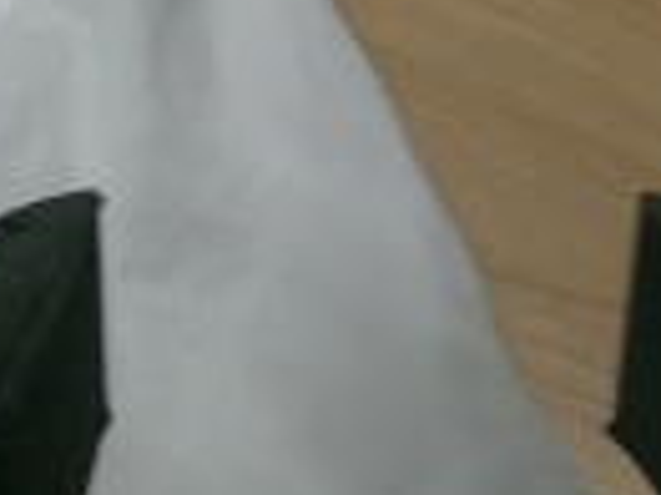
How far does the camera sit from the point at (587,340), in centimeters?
about 15.7 centimeters
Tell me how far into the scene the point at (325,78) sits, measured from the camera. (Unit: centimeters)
about 17.0 centimeters
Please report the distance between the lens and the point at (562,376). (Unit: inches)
about 6.1 inches
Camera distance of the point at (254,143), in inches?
about 6.5 inches
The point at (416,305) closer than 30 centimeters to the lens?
yes
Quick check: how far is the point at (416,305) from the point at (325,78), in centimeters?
about 3.9 centimeters
